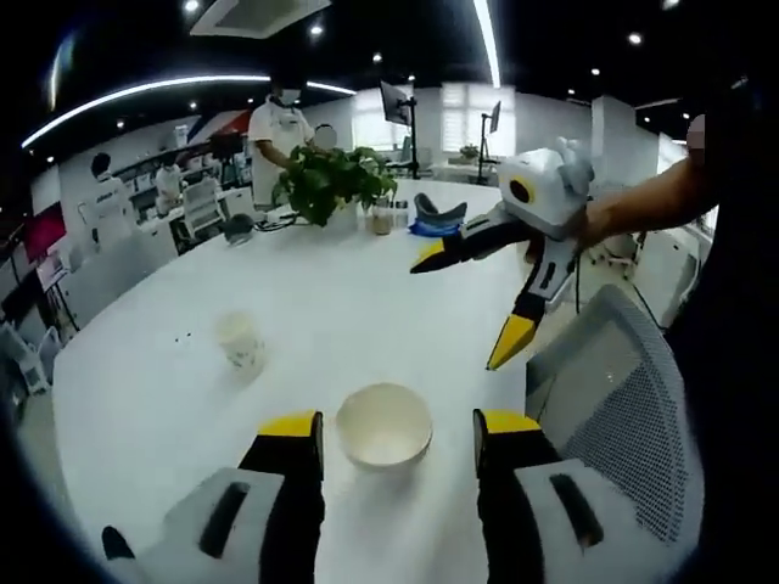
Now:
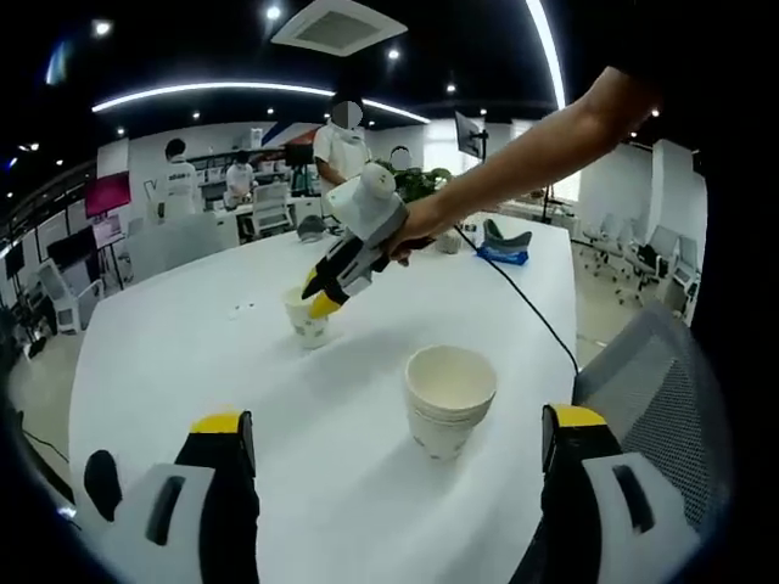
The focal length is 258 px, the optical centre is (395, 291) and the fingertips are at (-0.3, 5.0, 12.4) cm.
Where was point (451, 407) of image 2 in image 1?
[388, 462]
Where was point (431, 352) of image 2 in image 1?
[361, 396]
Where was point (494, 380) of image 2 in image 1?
[429, 421]
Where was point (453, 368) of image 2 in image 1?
[385, 415]
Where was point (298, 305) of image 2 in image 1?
[227, 341]
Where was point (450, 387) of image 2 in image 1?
[385, 438]
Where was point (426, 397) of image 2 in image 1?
[361, 455]
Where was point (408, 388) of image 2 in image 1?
[340, 445]
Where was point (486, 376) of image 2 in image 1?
[420, 419]
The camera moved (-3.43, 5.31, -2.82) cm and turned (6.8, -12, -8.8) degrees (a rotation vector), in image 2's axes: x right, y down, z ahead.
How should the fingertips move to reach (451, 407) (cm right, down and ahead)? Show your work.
Match in image 1: (388, 462)
Lens distortion: too large to triangulate
Depth by eye ≈ 16.1 cm
Right of the camera ≈ 3.8 cm
Down from the camera ≈ 8.0 cm
From the fingertips = (right, down, depth) - fingertips = (3.8, 8.0, 16.1) - (-0.3, 5.0, 12.4) = (4.1, 3.0, 3.7) cm
Would closing now pinch that exact spot? no
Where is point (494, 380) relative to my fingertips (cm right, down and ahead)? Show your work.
Match in image 1: (429, 421)
Lens distortion: small
With the camera's turn undone = (429, 421) rotated by (-6.8, 12, 8.8) degrees = (465, 478)
Disparity in y = 478 - 380 = 98 px
Pixels from centre = 478 - 291 = 187 px
Depth = (focal length × move down - pixels from centre × move ahead) / disparity = (258 × 5.31 - 187 × (-2.82)) / 98 = (1369.98 - (-527.34)) / 98 = 1897.32 / 98 = 19.4 cm
Right of the camera ≈ 8.3 cm
Down from the camera ≈ 7.4 cm
From the fingertips = (right, down, depth) - fingertips = (8.3, 7.4, 19.4) - (-0.3, 5.0, 12.4) = (8.6, 2.4, 7.0) cm
Would closing now pinch that exact spot? no
